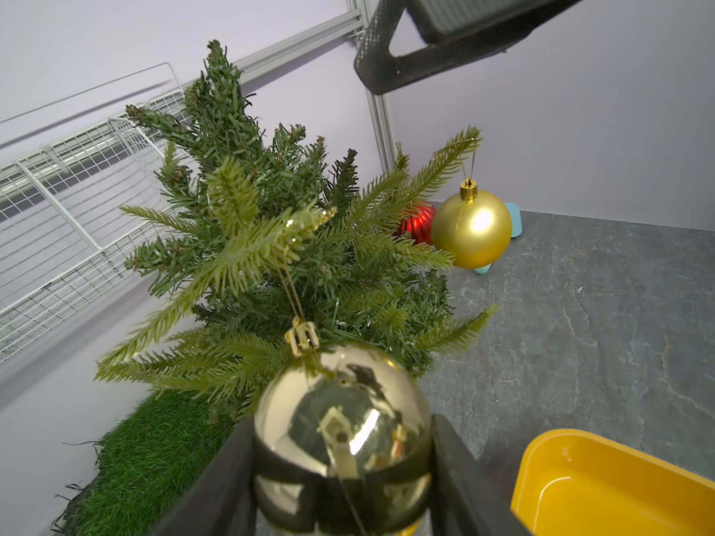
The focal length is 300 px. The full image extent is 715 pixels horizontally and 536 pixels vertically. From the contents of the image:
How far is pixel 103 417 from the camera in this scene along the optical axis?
1.476 feet

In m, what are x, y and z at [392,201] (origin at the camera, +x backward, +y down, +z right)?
(-0.232, -0.048, 0.025)

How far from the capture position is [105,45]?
0.362 meters

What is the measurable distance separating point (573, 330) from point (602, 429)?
0.126 m

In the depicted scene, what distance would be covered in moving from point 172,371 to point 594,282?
0.566 meters

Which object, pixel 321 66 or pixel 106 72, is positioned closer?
pixel 106 72

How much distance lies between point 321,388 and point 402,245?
17.1 cm

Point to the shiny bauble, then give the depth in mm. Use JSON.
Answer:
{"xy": [342, 413], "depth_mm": 73}

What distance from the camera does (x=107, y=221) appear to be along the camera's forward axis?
40.1 cm

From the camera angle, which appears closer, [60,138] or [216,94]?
[216,94]

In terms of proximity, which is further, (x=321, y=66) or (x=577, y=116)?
(x=321, y=66)

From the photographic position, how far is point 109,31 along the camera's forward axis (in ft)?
1.188

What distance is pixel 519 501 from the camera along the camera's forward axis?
0.264 m

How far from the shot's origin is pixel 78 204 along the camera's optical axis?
37.3cm

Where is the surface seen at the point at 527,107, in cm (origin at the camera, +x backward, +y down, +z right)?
(-58.1, -27.9, 31.1)

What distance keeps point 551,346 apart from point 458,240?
29.7 cm

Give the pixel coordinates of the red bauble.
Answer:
(416, 222)

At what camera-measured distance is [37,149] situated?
322mm

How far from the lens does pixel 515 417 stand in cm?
37.3
